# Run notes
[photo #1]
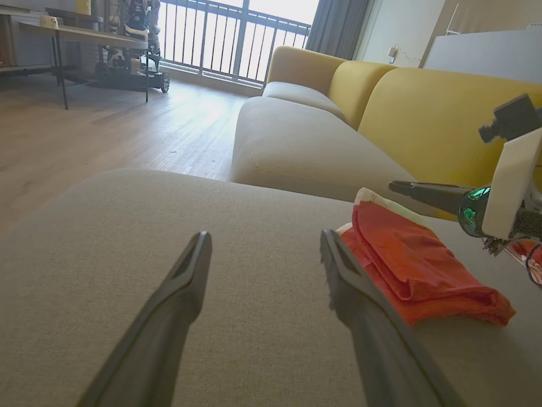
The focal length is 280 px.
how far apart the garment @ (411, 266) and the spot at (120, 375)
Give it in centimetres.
About 30 centimeters.
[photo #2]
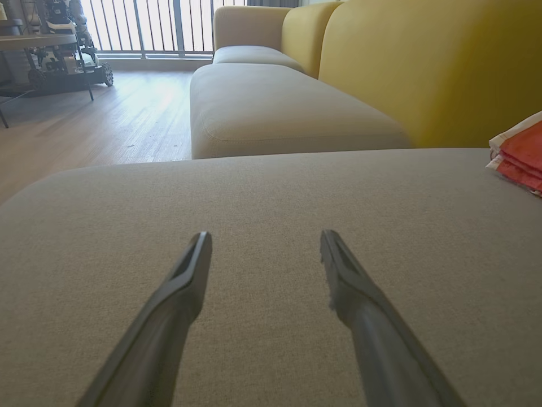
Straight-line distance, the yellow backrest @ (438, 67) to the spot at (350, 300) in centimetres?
Approximately 80 centimeters.
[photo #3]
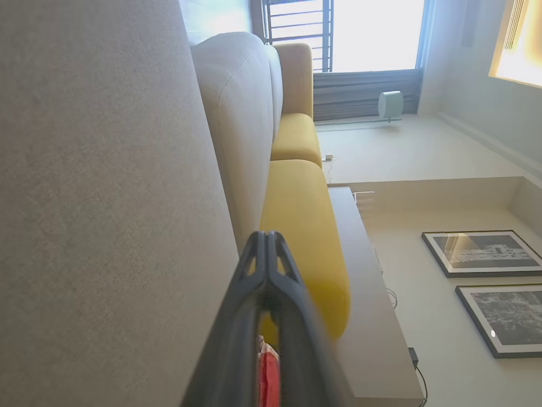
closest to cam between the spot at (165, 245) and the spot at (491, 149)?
The spot at (165, 245) sits closer.
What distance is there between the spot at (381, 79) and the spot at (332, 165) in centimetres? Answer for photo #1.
approx 105 centimeters
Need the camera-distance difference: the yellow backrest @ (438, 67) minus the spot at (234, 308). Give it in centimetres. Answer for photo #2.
The yellow backrest @ (438, 67) is 47 centimeters farther back.
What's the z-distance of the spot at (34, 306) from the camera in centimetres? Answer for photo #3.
Its depth is about 13 centimeters.
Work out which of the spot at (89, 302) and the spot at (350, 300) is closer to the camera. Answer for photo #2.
The closer one is the spot at (350, 300).
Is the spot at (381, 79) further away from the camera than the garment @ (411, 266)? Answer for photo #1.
Yes
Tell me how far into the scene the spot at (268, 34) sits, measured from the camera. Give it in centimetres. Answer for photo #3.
Around 340 centimeters.
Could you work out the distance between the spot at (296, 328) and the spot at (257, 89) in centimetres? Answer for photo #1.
Close to 368 centimeters.
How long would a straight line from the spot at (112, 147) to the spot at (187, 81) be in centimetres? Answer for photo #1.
Roughly 252 centimeters.
